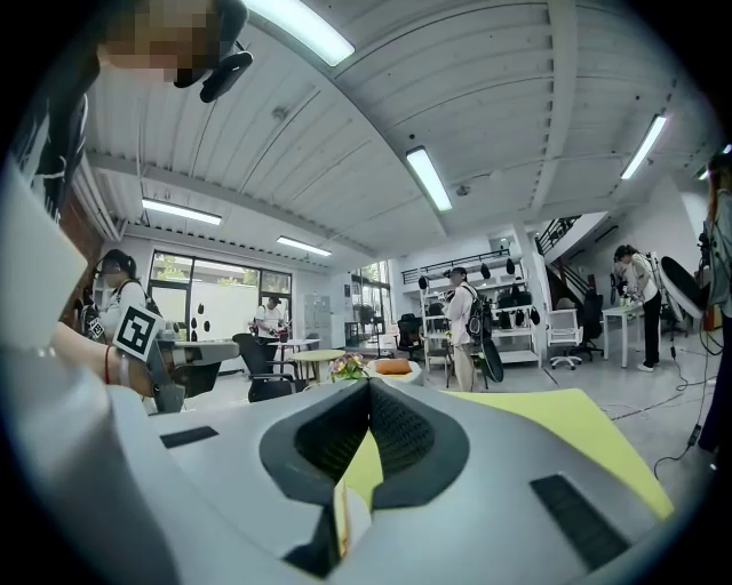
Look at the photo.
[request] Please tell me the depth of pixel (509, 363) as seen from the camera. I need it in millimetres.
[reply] 2518 millimetres
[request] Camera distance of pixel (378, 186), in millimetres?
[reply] 2271 millimetres
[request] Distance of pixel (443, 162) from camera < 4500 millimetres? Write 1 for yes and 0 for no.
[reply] 1
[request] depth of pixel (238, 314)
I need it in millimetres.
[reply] 3659 millimetres
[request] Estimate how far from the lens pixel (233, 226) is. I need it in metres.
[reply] 2.739 metres
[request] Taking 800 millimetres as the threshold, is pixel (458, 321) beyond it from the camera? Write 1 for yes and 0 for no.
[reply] 1
